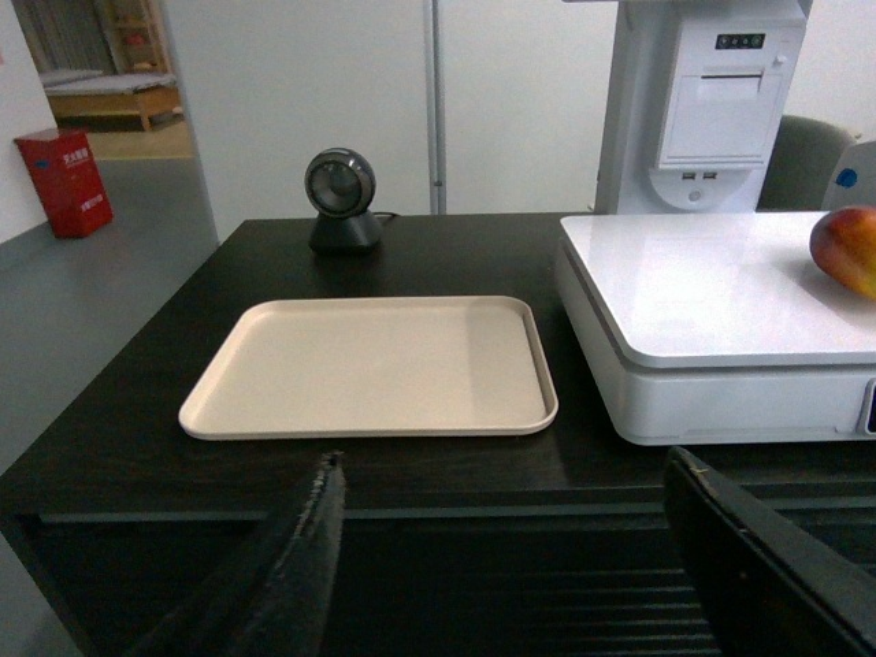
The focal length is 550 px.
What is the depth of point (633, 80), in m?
0.601
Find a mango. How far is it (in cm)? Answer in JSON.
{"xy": [843, 233], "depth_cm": 41.2}
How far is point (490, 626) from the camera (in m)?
0.426
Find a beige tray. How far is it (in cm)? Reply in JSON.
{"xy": [418, 366], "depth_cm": 50.5}
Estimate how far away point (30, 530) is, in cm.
39.9
